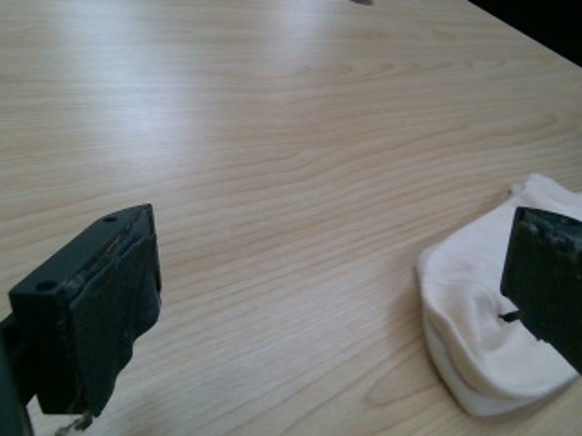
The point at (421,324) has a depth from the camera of 16.8 centimeters.
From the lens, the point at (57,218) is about 15.9 centimeters away.
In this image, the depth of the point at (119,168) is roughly 18.7 centimeters.
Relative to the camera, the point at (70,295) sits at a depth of 6.3 centimeters.
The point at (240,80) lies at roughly 27.1 centimeters from the camera.
